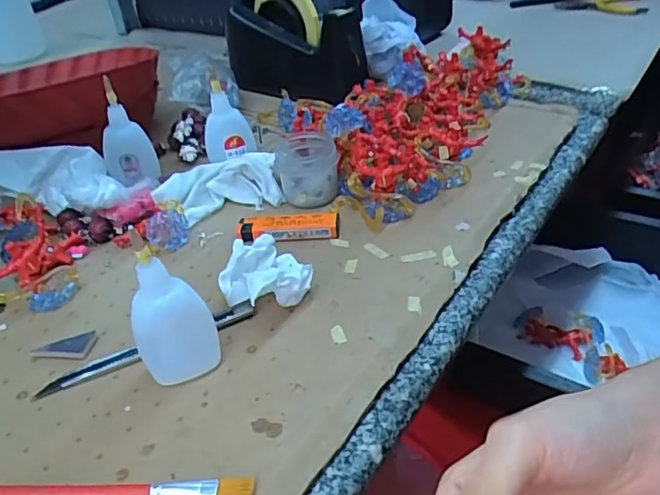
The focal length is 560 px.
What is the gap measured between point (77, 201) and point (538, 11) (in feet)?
2.493

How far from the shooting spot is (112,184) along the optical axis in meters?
0.473

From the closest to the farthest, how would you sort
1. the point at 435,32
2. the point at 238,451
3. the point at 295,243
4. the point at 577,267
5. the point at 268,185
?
the point at 238,451 < the point at 295,243 < the point at 268,185 < the point at 577,267 < the point at 435,32

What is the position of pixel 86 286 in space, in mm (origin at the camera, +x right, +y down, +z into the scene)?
(-185, 30, 429)

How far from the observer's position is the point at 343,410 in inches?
12.27

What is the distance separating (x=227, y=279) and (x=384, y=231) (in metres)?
0.131

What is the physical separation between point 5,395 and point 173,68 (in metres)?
0.496

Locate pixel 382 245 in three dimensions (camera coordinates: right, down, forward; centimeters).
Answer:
(4.0, -0.1, 42.4)

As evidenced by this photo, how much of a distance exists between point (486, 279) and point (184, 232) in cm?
24.1

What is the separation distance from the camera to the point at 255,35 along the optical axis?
2.373ft

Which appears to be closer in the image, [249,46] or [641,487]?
[641,487]

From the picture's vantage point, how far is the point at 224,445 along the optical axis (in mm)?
299

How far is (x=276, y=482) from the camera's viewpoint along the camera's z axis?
27.9 centimetres

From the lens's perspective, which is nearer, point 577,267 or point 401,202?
point 401,202

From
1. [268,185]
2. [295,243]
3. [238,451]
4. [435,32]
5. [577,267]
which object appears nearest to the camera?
[238,451]

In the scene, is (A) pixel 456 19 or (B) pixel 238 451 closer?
(B) pixel 238 451

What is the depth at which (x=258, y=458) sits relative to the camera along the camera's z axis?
0.955ft

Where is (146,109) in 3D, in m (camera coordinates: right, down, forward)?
(-0.206, -0.155, 0.631)

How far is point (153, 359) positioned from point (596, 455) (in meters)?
0.235

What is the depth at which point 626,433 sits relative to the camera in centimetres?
22.9

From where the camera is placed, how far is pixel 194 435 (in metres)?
0.306

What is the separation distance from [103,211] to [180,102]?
0.811 feet

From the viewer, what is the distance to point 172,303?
31.2 centimetres
